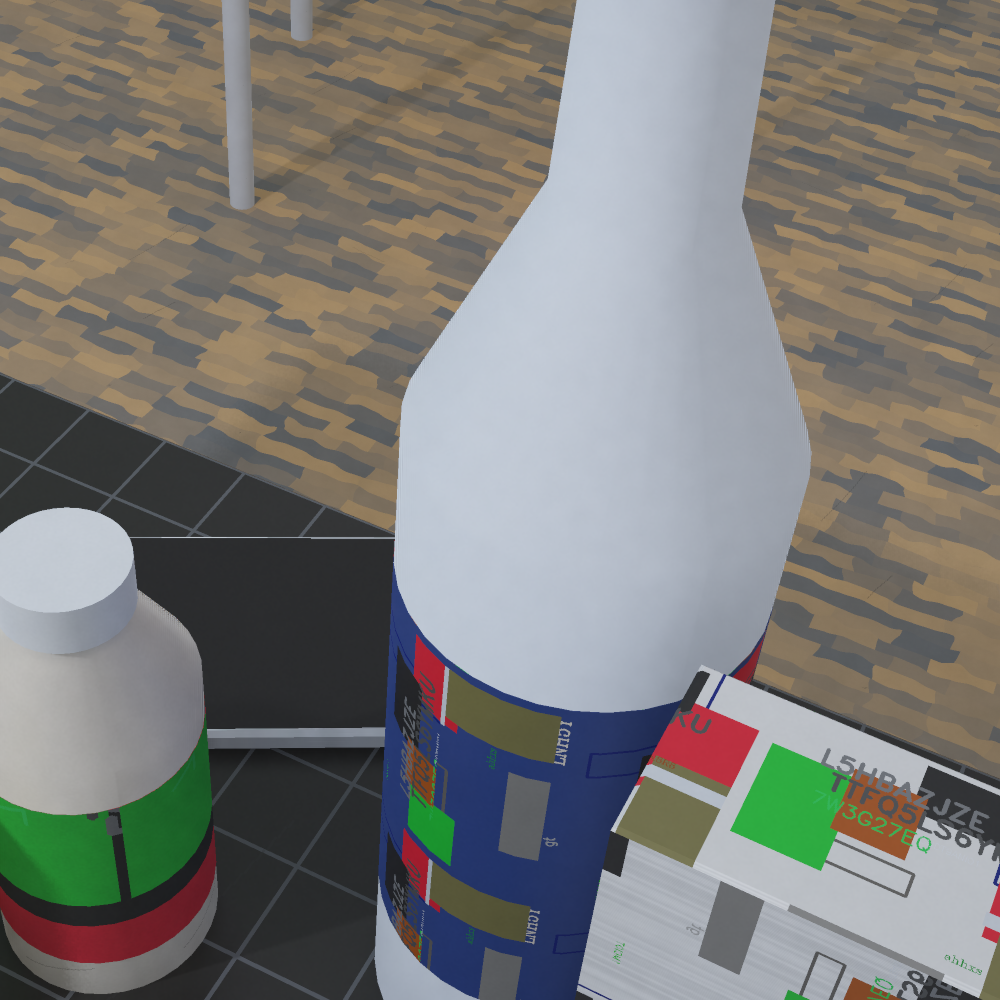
Tell me if the spot at pixel <570, 127> is beyond 60cm from the camera. (yes/no)
no
Measure the spot at pixel <570, 127> to the bottle at pixel <98, 762>, straight line. Use cm.
roughly 18.1cm
What distance separates the spot at pixel <263, 572> from the spot at pixel <795, 219> (cm)?
roughly 160.0cm
What depth would a depth sensor at the camera report for the bottle at pixel <98, 762> (cm)?
roughly 36.8cm
Which is at less depth: the spot at pixel <771, 717> or the spot at pixel <263, 572>?
the spot at pixel <771, 717>
